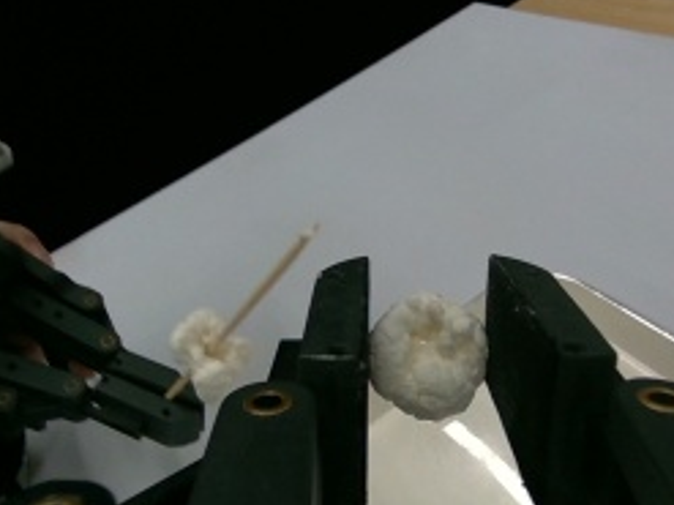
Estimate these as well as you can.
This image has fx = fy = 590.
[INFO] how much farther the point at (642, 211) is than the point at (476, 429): 0.06 m.
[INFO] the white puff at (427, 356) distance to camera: 0.08 m.
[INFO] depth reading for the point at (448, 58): 0.52 m.
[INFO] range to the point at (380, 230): 0.37 m.
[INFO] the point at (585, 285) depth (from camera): 0.25 m.
